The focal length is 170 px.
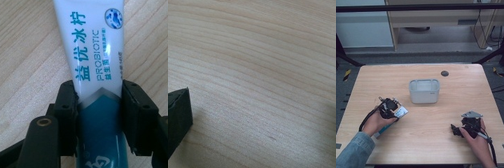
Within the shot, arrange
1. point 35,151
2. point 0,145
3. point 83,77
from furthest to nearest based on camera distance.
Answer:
point 0,145 → point 83,77 → point 35,151

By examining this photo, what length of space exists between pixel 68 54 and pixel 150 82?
0.06m

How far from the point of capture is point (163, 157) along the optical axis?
0.06 metres

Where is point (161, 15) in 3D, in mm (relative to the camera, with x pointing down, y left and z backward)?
(-44, -50, -112)

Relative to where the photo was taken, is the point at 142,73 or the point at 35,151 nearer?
the point at 35,151

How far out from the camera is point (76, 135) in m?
0.08

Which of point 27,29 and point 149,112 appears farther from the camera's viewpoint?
point 27,29

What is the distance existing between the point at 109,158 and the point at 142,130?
0.064 feet

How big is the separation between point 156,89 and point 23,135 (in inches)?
3.56

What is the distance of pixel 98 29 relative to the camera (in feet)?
0.27

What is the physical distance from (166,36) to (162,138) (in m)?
0.07

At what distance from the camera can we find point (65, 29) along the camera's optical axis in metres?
0.08

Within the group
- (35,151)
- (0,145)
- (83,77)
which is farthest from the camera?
(0,145)

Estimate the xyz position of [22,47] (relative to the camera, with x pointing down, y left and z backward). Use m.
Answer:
(-0.024, 0.040, -0.111)

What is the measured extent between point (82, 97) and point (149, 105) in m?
0.03

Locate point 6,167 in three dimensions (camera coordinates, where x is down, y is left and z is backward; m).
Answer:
(0.030, 0.028, -0.061)

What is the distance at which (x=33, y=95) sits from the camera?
111 mm

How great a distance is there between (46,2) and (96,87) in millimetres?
69

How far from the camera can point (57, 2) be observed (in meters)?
0.08

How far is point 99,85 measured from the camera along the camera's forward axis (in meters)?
0.08

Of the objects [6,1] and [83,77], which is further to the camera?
[6,1]

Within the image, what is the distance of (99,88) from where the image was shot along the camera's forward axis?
0.269 feet

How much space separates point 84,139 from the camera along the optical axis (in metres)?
0.08
